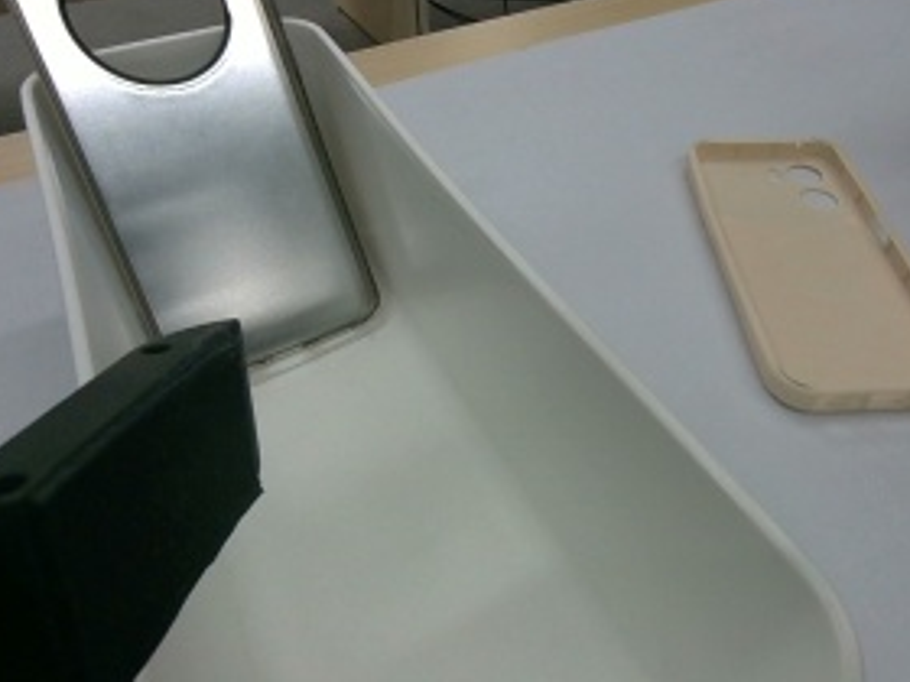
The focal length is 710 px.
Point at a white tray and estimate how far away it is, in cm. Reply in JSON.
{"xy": [498, 530], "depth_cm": 21.5}
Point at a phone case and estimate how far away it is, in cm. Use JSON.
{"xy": [846, 323], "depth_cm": 28.5}
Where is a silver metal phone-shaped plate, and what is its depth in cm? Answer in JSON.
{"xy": [206, 173], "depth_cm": 24.9}
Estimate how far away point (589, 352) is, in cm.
14.9
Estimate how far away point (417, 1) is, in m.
1.741
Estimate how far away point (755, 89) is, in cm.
43.5
